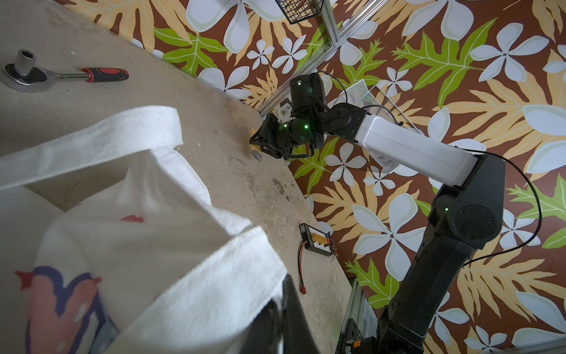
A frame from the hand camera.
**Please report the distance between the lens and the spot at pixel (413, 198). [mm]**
Maybe 638 mm.

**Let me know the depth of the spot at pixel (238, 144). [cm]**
About 54.5 cm.

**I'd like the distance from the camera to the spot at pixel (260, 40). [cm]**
60.8 cm from the camera.

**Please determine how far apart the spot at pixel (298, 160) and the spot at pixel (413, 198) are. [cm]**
About 42.5 cm apart.

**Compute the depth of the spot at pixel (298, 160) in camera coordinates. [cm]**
Roughly 83.9 cm from the viewpoint.

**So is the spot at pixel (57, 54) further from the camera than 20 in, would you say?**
nope

